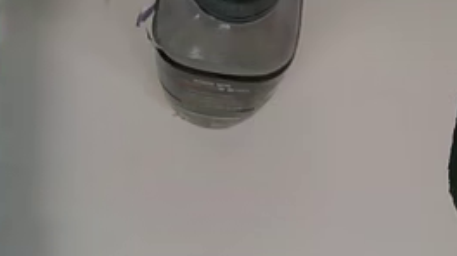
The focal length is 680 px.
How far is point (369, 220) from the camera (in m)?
0.399
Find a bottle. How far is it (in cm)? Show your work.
Pixel: (225, 30)
Opposite edges: (156, 6), (297, 39)
Span in the image = √((297 − 156)² + (39 − 6)²) = 145 px
Actual span ≈ 6.3 cm
Depth = focal length × actual span / span in the image = 680 × 6.3 / 145 = 29.5 cm
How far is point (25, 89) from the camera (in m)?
0.404
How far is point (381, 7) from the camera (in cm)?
44.8
